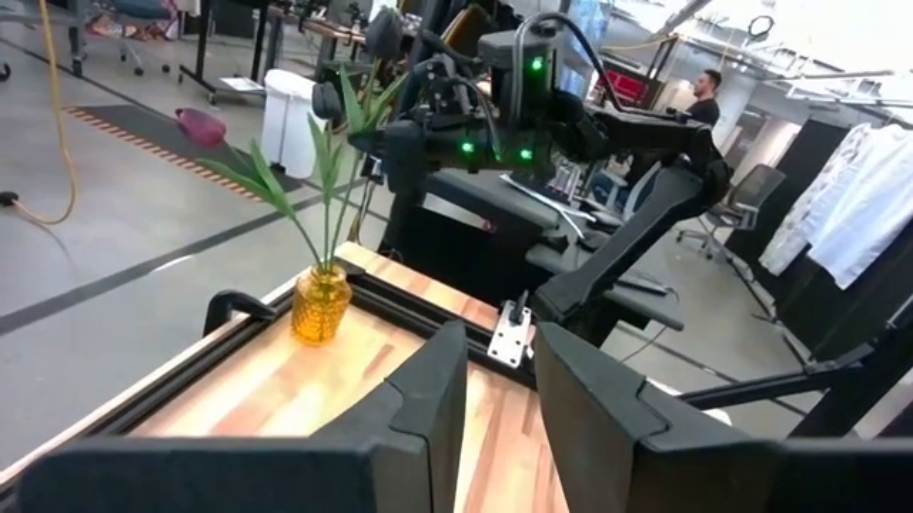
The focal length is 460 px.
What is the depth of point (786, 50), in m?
4.387
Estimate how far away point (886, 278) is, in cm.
310.8
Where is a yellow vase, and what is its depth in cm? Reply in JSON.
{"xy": [321, 299], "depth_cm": 59.1}
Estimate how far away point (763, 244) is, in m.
4.652
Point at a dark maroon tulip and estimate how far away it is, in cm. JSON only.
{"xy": [201, 127], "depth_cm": 46.7}
